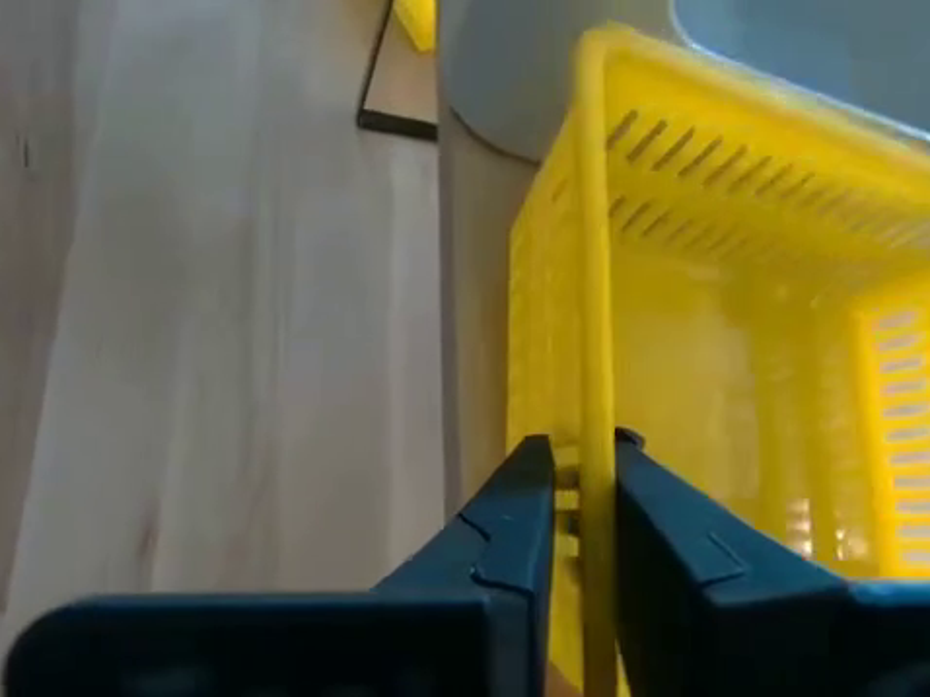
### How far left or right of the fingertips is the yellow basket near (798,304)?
Maybe 0.079 meters to the right.

